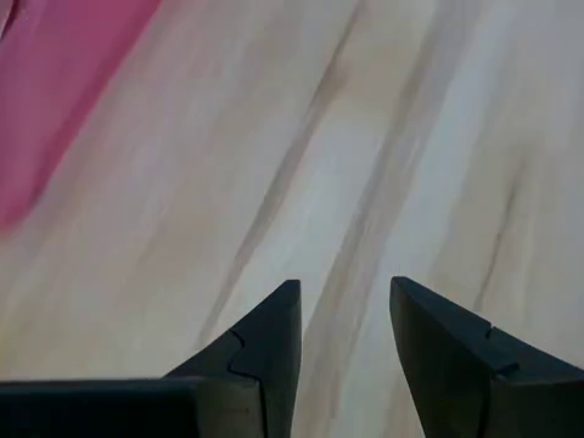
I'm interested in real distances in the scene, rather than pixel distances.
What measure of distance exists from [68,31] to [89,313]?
0.194 m

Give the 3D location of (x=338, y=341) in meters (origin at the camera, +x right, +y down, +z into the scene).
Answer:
(0.023, 0.059, 0.188)

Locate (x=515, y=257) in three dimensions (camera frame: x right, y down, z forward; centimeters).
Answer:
(11.2, 1.9, 19.2)

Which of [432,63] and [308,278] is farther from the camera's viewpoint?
[432,63]

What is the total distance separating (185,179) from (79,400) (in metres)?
0.197

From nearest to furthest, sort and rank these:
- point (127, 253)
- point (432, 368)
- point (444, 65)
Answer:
1. point (432, 368)
2. point (127, 253)
3. point (444, 65)

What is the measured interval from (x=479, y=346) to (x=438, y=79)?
0.668 ft

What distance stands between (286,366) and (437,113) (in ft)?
0.625

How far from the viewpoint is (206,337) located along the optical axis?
194 millimetres

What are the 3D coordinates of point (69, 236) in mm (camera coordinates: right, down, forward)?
(-122, 10, 219)

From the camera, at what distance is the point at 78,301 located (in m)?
0.206

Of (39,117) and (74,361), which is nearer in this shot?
(74,361)

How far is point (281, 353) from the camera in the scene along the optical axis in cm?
7.2

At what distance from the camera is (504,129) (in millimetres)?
216

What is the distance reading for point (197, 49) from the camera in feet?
0.838

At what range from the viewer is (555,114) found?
0.710 ft

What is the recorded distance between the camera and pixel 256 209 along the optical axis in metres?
0.214

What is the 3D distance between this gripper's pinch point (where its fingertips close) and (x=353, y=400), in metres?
0.095

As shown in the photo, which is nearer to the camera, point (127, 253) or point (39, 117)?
point (127, 253)

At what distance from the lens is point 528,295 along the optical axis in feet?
0.609

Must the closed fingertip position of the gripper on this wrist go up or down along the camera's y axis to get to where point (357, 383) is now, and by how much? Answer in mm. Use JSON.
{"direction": "down", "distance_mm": 56}

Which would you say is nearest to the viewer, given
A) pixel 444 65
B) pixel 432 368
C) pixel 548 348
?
pixel 432 368

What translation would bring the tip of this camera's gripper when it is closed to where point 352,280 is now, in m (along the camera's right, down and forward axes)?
(0.016, 0.011, 0.088)

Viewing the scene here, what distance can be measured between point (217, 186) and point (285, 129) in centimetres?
5.1

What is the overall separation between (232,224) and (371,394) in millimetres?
109

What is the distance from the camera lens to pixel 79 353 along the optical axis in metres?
0.197

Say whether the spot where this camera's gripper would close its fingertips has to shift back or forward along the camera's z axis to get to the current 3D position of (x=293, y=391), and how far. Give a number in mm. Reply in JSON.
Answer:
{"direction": "back", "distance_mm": 19}
